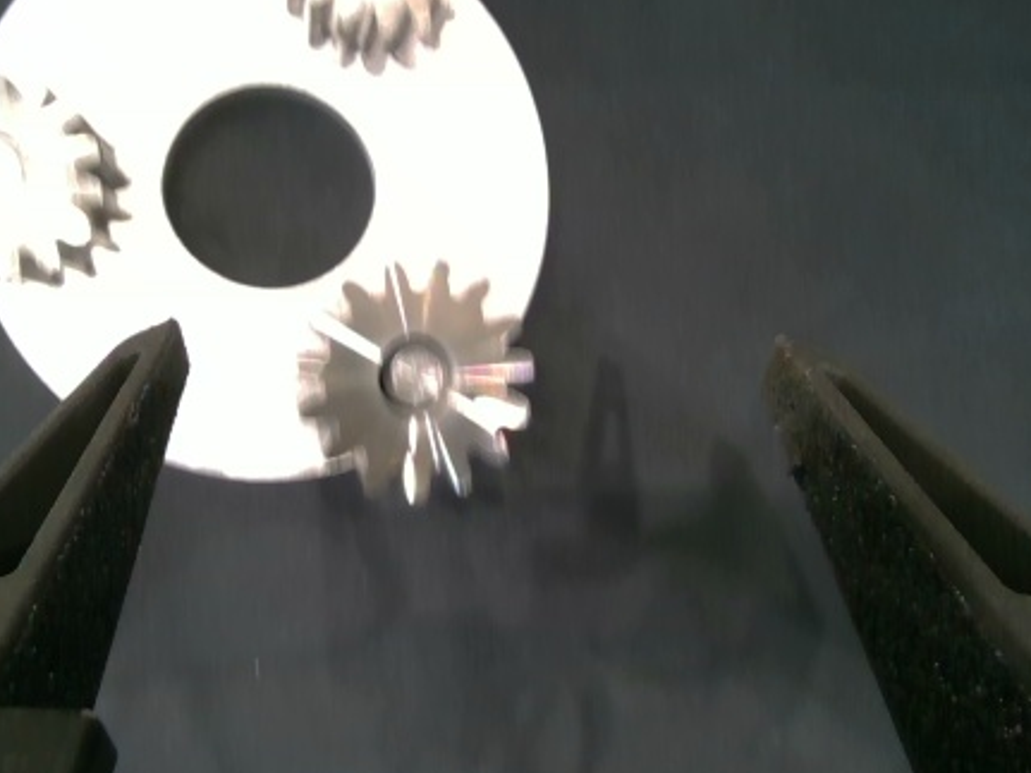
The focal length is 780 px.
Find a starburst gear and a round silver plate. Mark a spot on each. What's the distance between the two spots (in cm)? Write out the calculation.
Starburst gear: pixel (415, 403), depth ~ 16.4 cm
Round silver plate: pixel (142, 29), depth ~ 17.9 cm
Offset in the image plane ~ 10.7 cm
Depth offset = 17.9 - 16.4 = 1.5 cm
Straight-line distance = sqrt(offset in the image plane**2 + depth offset**2) = sqrt(10.7**2 + 1.5**2) = 10.8 cm
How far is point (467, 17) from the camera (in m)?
0.19
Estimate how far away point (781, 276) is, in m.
0.22
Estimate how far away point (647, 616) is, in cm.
21.8
